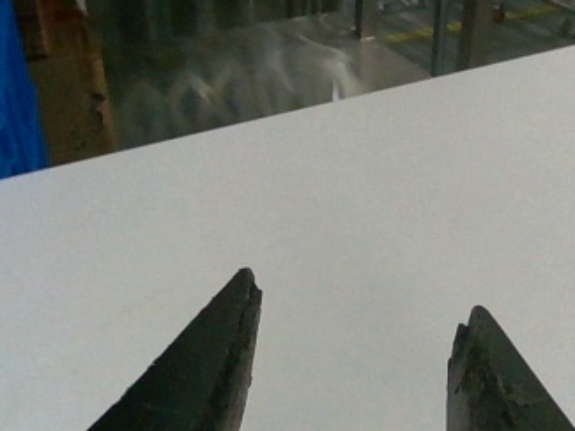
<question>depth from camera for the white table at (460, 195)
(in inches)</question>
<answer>22.7 inches</answer>
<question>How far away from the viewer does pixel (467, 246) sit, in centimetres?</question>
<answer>52.1 centimetres</answer>
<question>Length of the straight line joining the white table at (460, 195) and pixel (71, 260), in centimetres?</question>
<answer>30.3 centimetres</answer>
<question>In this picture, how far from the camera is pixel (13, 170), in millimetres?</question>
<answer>665 millimetres</answer>
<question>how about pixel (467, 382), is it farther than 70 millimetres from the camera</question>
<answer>yep</answer>
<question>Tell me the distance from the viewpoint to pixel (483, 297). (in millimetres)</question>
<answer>473 millimetres</answer>
